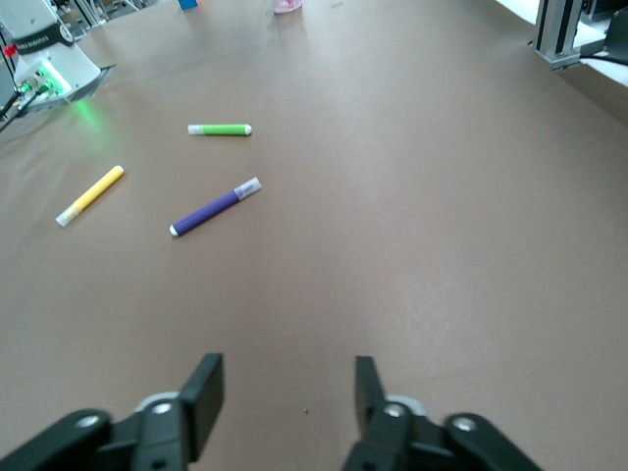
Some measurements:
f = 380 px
Between the spot at pixel (367, 239) and the spot at pixel (174, 36), what's closest to the camera?
=> The spot at pixel (367, 239).
Give me the range from the camera to the spot at pixel (249, 275). Report lengths in millimeters.
=> 417 mm.
How far into the scene is the spot at pixel (236, 269), counting from the camera, in millimeters?
=> 427 mm.
